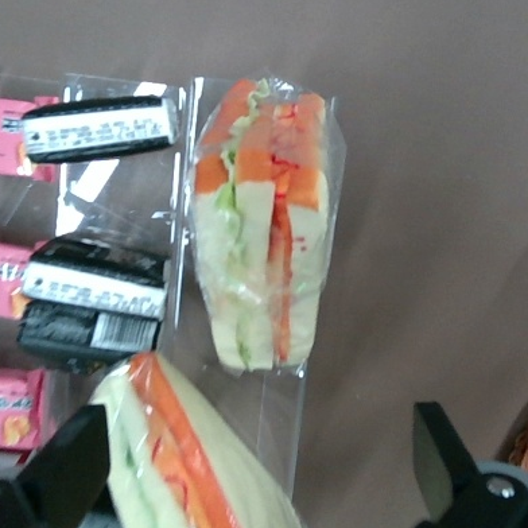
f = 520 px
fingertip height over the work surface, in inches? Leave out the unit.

11.0

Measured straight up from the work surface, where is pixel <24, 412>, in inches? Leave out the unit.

2.5

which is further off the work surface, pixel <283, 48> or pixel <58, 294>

pixel <58, 294>

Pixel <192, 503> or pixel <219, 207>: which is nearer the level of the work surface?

pixel <192, 503>

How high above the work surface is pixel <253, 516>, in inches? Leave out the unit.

8.5

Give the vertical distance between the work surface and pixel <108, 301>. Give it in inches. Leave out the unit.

5.6

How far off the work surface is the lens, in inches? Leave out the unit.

16.8

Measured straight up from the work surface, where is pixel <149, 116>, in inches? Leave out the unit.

5.6

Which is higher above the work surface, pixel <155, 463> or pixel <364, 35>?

pixel <155, 463>

